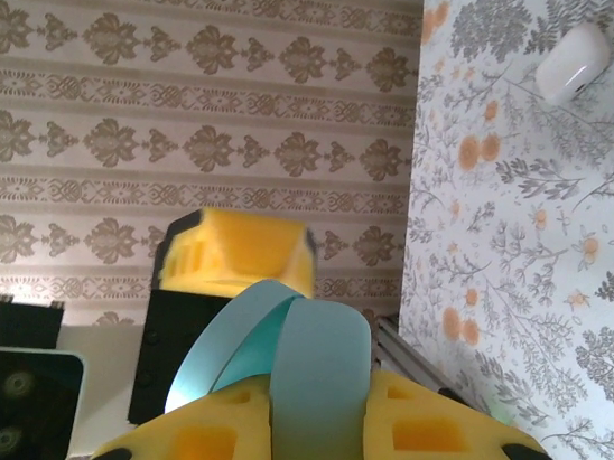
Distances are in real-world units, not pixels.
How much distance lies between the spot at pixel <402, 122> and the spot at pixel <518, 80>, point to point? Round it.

0.30 m

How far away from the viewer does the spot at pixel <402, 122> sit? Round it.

0.71 m

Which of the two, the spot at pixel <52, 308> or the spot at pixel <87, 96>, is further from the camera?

the spot at pixel <87, 96>

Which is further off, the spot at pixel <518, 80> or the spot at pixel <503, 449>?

the spot at pixel <518, 80>

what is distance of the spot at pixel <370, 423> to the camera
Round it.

0.07 m

